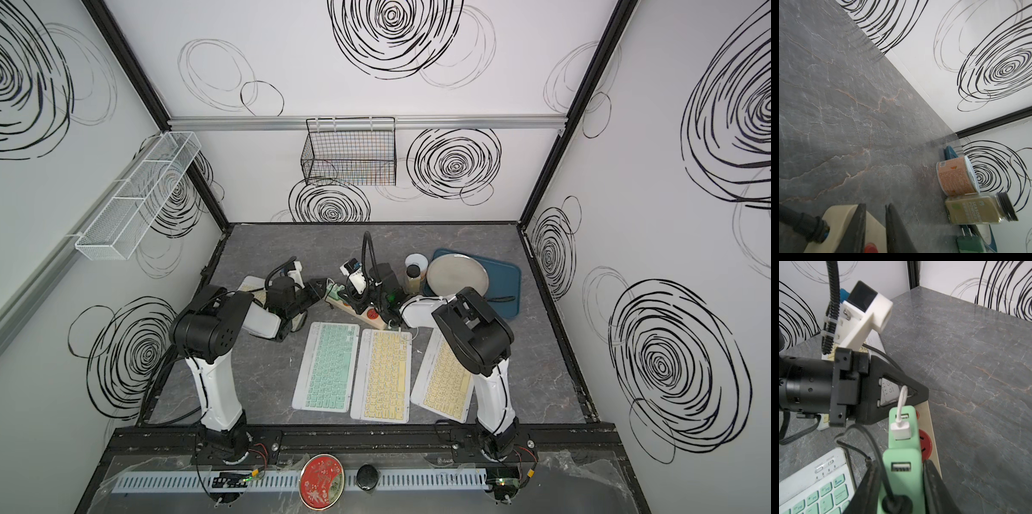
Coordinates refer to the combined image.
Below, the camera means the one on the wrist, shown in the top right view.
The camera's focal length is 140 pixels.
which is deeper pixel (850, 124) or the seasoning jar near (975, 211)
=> seasoning jar near (975, 211)
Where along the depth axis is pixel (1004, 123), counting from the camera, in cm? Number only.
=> 77.0
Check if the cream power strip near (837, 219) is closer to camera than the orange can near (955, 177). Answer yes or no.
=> yes
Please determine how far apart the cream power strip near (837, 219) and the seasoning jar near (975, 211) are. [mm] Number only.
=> 276
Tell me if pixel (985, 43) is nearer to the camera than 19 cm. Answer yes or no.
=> no
